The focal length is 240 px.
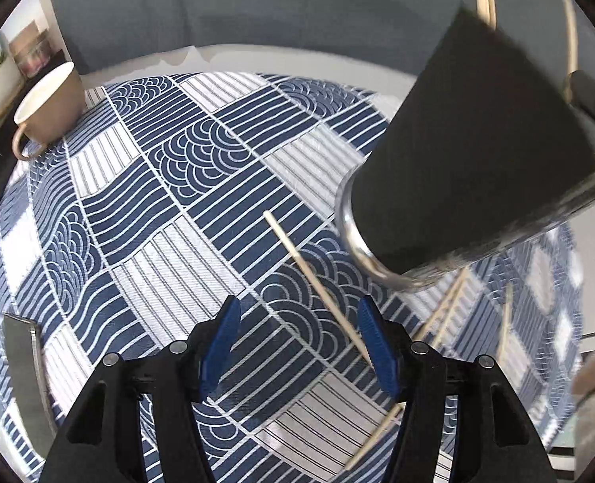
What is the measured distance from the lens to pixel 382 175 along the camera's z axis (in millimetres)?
125

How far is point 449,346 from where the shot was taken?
0.524ft

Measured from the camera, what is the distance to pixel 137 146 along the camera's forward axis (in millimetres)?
174

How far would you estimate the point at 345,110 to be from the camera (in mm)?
224

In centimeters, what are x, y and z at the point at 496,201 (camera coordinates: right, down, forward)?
(7.6, -1.5, 6.9)

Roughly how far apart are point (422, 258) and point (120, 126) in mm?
290

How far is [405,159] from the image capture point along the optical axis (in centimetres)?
10.2

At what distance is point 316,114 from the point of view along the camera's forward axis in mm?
214

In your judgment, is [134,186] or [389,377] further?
[134,186]

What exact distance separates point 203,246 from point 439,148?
0.149 metres

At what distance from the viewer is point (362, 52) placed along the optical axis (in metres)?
0.245

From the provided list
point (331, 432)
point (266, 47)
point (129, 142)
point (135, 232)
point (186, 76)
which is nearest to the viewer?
point (331, 432)

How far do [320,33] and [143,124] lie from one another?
0.235 meters

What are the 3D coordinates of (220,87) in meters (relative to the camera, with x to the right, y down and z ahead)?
(-0.082, -0.164, 0.212)

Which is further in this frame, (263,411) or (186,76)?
(186,76)

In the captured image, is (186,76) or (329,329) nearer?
(329,329)

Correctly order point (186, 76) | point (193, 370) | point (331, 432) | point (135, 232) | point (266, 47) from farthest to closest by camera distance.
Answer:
point (266, 47) → point (186, 76) → point (135, 232) → point (331, 432) → point (193, 370)

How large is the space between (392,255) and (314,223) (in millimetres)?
60

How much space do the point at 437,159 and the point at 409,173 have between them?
0.020m

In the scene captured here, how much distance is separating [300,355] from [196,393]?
9.3 cm

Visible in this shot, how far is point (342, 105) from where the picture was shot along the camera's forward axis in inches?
8.88

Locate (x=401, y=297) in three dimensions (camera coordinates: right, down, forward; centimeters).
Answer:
(7.8, 4.2, 16.7)

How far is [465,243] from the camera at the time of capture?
97 mm
